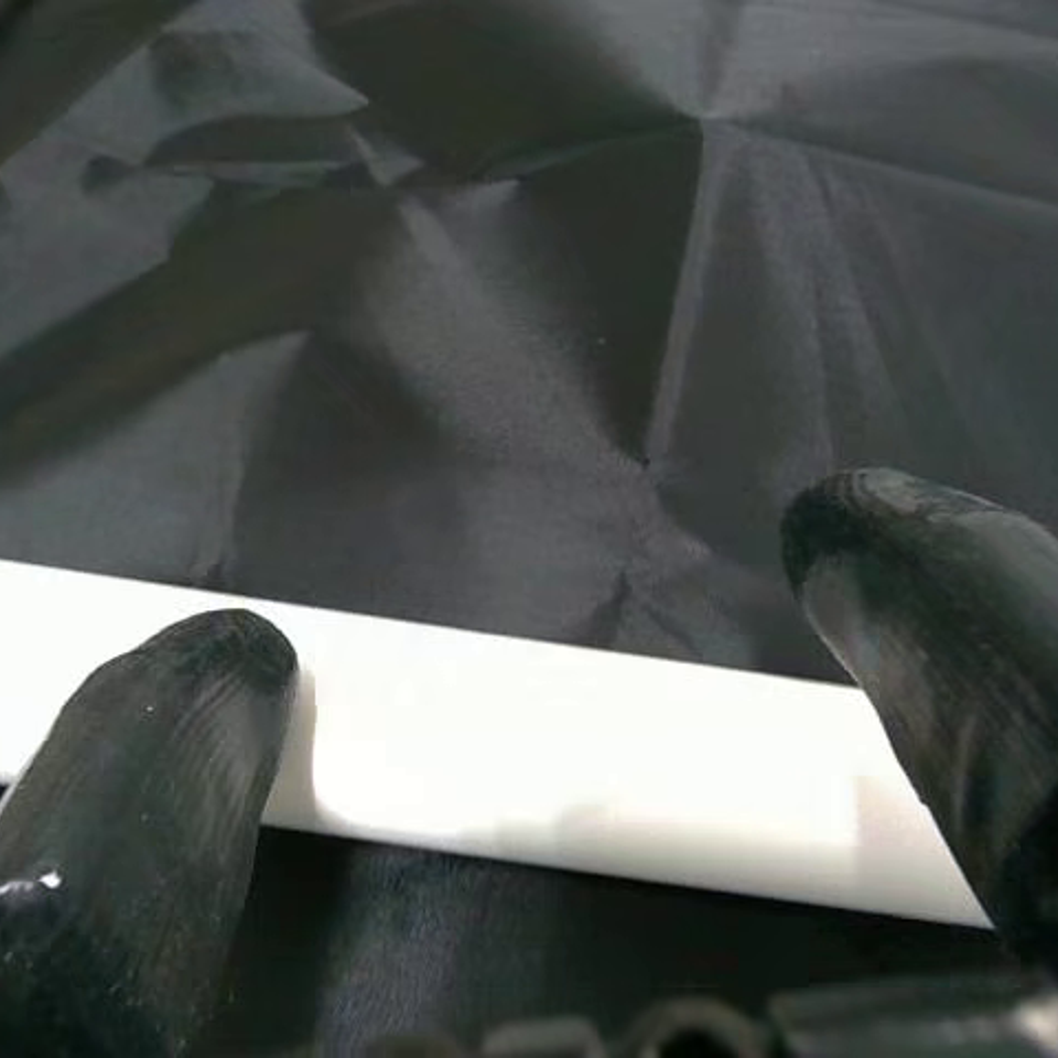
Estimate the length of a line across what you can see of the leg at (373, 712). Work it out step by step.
Physical size ≈ 2.7 cm
Endpoints: (355, 836), (387, 620)
Apparent size = √((387 - 355)² + (836 - 620)²) = 218 px
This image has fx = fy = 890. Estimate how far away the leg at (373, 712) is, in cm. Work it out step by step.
Depth = focal length · physical size / apparent size = 890 · 2.7 / 218 = 11.0 cm
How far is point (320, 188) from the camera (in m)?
0.199
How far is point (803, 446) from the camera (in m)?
0.167
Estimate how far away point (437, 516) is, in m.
0.154
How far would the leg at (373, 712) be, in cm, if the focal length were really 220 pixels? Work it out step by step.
Depth = focal length · physical size / apparent size = 220 · 2.7 / 218 = 2.7 cm
